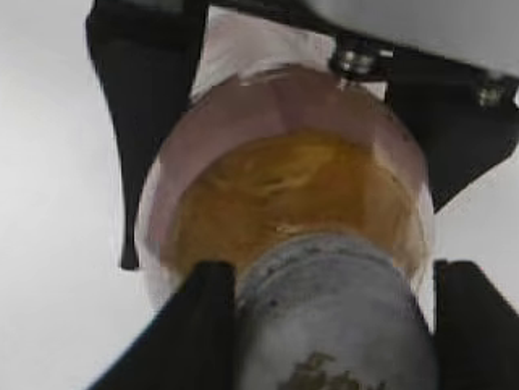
[request] Euclidean distance, fingertips → the light-grey cap at [333, 376]? Answer in a sentence.
[reply] The gap is 16 millimeters.
